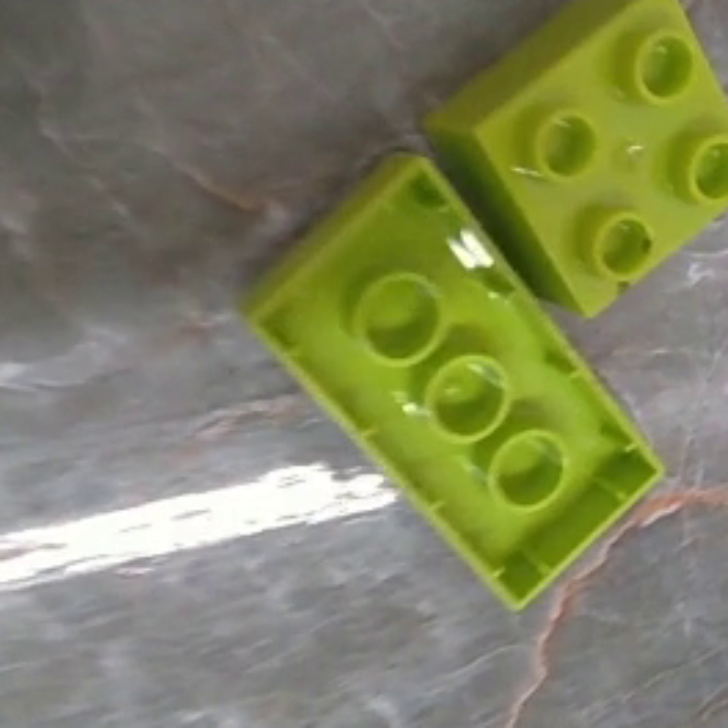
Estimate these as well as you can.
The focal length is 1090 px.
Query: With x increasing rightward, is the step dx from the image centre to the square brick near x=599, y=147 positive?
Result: Yes.
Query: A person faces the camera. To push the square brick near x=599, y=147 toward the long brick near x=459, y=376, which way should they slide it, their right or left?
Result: Right.
